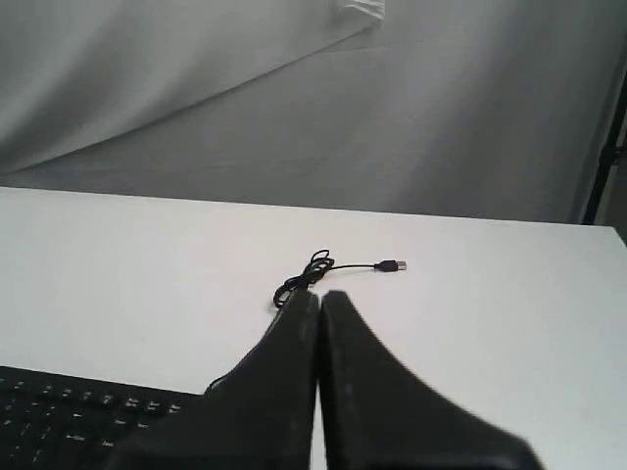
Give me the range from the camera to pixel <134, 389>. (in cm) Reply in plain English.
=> The estimated depth of pixel <134, 389> from the camera is 41.5 cm.
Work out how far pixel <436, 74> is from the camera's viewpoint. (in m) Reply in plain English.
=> The estimated depth of pixel <436, 74> from the camera is 0.822 m.
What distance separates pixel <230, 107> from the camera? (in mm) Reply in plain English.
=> The estimated depth of pixel <230, 107> from the camera is 927 mm.
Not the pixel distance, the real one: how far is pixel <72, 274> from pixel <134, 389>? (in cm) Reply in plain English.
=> Straight-line distance, pixel <72, 274> to pixel <134, 389>: 21.3 cm.
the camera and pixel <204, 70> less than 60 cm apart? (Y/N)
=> N
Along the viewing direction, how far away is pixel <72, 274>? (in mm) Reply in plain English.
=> The z-distance from the camera to pixel <72, 274> is 566 mm.
